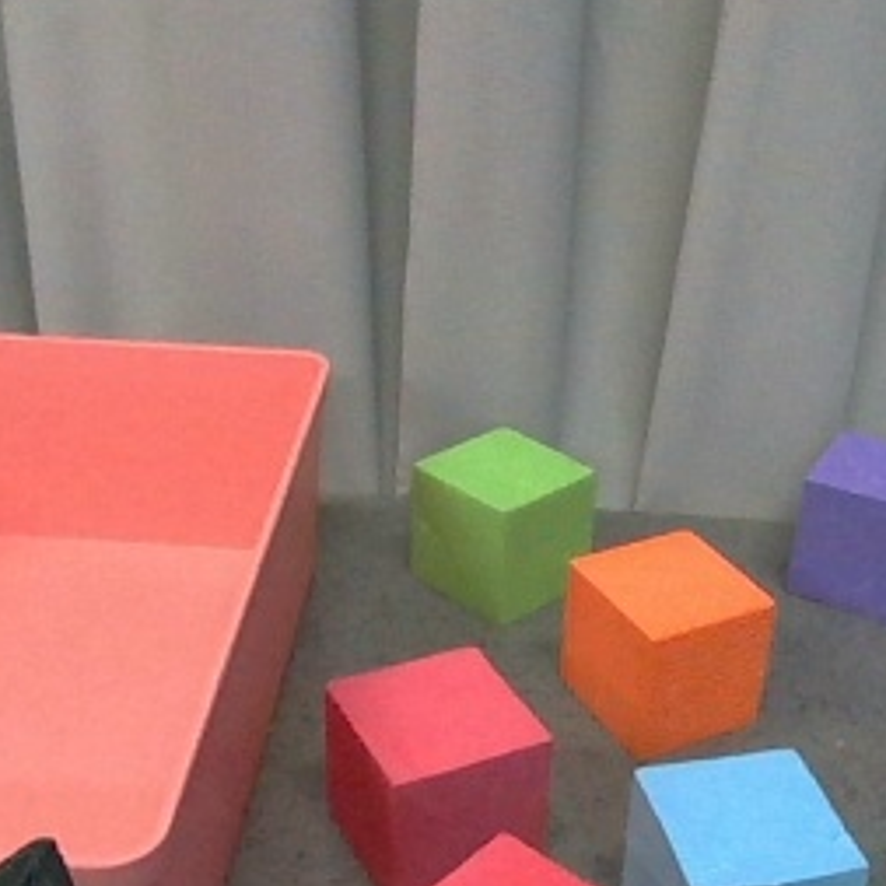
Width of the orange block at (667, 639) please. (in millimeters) 91 mm
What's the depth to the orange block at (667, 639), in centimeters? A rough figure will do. 53 cm
